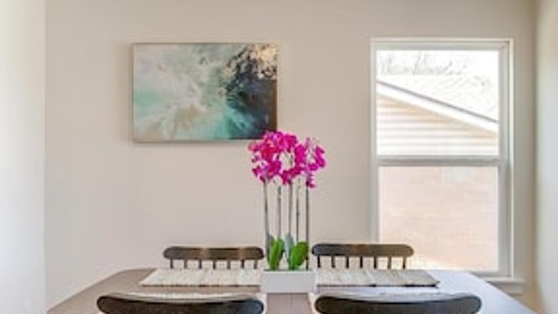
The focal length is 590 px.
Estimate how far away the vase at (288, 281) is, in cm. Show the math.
Opposite edges: (260, 281), (316, 281)
True span ~ 20.5 cm
Span in the image = 316 - 260 = 56 px
Distance from the camera = focal length * true span / span in the image = 590 * 20.5 / 56 = 216.0 cm
